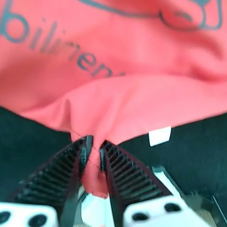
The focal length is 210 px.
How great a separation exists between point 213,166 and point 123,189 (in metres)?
0.136

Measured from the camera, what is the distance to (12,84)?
14.6cm

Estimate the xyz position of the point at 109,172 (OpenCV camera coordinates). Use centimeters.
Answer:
(-0.2, 2.8, 10.3)

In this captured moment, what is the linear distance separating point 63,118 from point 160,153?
0.296ft

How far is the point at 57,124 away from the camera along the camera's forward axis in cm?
15.4

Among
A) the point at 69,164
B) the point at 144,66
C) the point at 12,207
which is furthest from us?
the point at 144,66

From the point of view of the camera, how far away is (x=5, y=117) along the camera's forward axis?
17.0 cm

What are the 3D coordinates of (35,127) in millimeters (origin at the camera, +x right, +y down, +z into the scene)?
(-63, 11, 174)

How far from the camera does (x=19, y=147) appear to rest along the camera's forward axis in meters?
0.182

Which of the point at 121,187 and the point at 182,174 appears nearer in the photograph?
the point at 121,187

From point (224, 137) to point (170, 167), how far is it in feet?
0.171

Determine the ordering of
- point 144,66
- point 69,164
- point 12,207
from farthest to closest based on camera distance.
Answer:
point 144,66 > point 69,164 > point 12,207

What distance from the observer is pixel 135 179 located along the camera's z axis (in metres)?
0.095

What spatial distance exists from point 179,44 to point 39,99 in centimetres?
10.6

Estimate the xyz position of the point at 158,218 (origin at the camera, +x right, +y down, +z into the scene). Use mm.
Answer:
(15, 35, 73)

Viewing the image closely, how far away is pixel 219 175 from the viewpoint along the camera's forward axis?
19.9 centimetres

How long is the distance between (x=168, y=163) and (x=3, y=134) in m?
0.142

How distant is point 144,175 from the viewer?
3.80 inches

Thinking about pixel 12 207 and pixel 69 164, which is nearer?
pixel 12 207

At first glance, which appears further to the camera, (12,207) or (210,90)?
(210,90)

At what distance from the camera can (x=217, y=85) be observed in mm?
157

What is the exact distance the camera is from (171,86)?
0.507 ft

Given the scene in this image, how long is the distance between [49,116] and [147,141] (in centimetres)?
8.3
